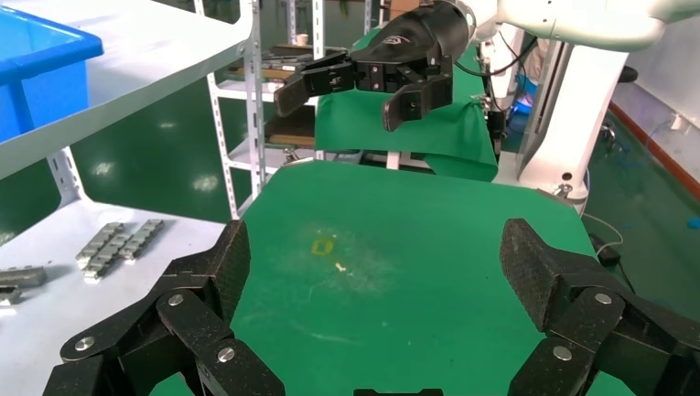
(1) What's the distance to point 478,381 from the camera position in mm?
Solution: 498 mm
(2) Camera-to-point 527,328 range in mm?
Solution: 575 mm
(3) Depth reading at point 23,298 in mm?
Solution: 598 mm
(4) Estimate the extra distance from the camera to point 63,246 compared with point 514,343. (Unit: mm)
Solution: 166 mm
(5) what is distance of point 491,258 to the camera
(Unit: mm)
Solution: 704 mm
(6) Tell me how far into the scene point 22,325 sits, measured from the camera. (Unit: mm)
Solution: 547 mm
